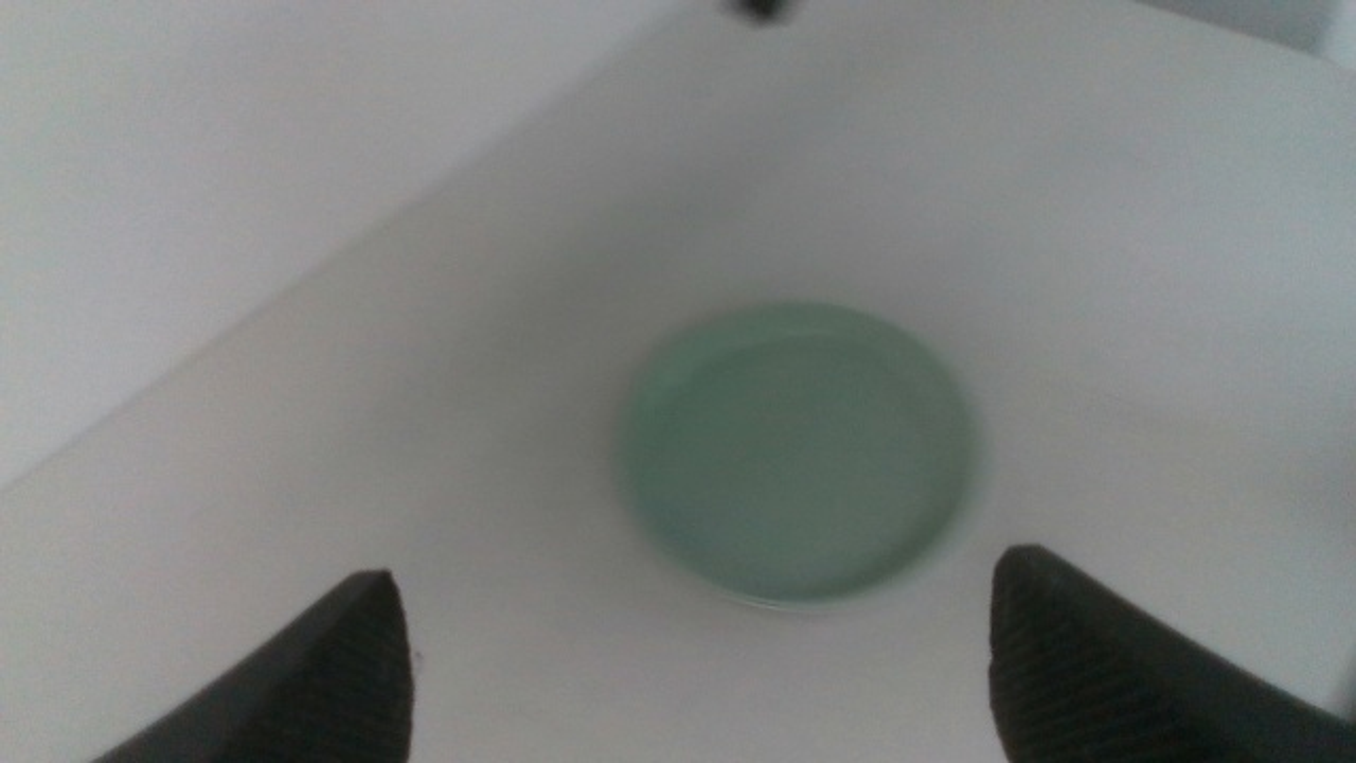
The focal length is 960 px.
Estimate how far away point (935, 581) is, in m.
0.463
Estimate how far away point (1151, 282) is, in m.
0.557
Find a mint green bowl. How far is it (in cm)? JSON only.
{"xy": [797, 427], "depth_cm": 52.8}
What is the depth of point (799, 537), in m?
0.486
